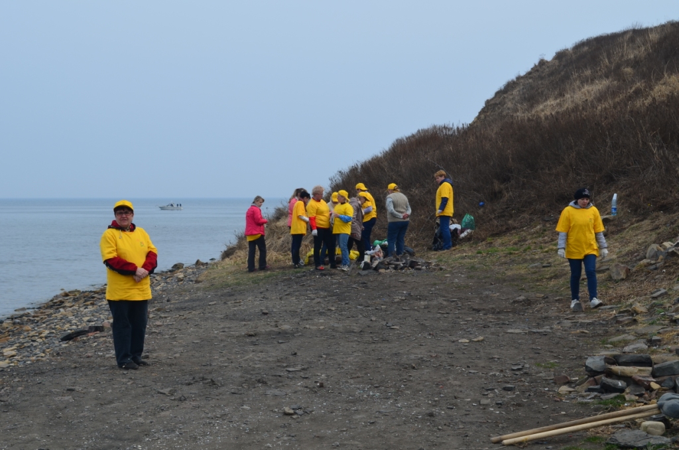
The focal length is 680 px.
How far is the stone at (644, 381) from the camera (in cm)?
550.8
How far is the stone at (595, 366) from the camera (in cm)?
598.8
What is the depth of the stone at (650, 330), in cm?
738.3
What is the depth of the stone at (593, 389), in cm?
569.9
